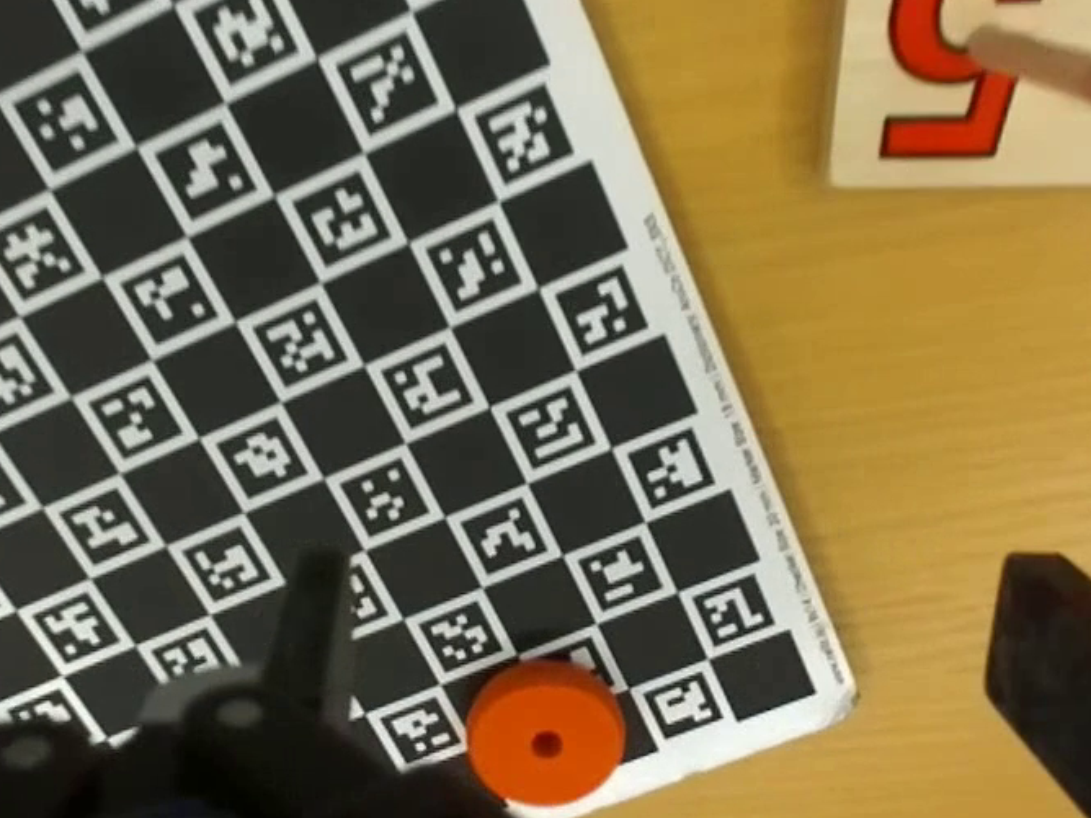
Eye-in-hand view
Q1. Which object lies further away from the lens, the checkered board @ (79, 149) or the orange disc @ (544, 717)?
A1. The orange disc is the more distant one.

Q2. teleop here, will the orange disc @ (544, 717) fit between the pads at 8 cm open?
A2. yes

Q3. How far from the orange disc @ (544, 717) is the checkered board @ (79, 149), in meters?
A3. roughly 0.159 m

